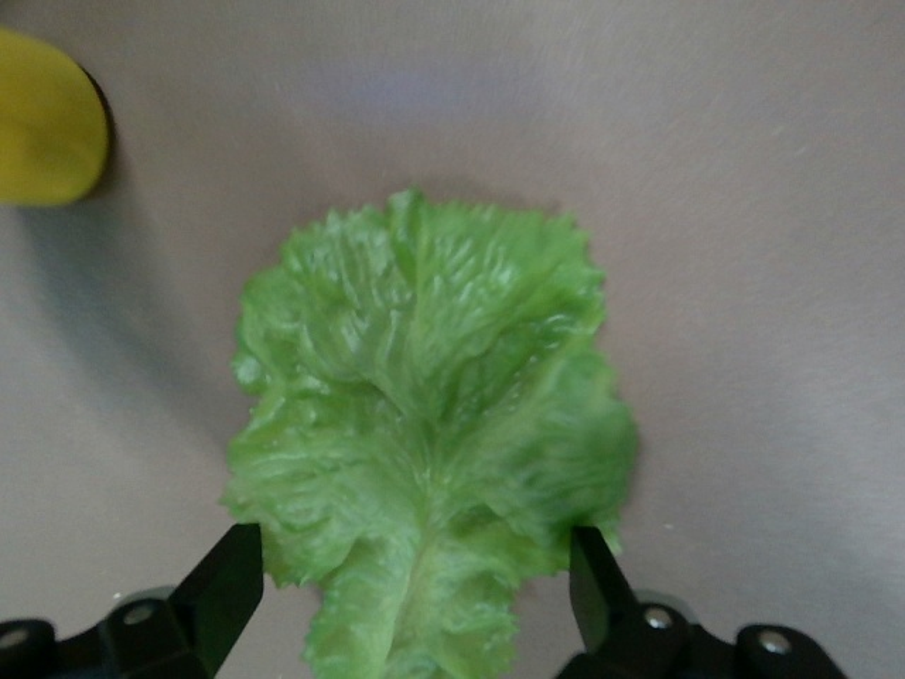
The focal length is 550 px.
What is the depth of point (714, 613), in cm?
15.4
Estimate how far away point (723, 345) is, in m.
0.138
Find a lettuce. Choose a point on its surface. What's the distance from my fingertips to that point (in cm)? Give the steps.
Where the fingertips would meet: at (420, 541), depth ≈ 16.4 cm
Lettuce: at (439, 427), depth ≈ 14.9 cm
Ahead = object depth − fingertip depth = 14.9 − 16.4 = -1.5 cm
Right of the fingertips ≈ 0.6 cm
Down from the fingertips ≈ -3.6 cm
Straight-line distance = √(ahead² + right² + down²) = √((-1.5)² + 0.6² + (-3.6)²) = 3.9 cm
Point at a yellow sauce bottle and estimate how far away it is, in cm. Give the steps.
Location: (54, 137)
Edges: (54, 48), (54, 204)
Span in the image = 204 − 48 = 156 px
Actual span ≈ 4.2 cm
Distance from the camera = focal length × actual span ÷ span in the image = 550 × 4.2 ÷ 156 = 14.8 cm
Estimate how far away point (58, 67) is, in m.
0.148
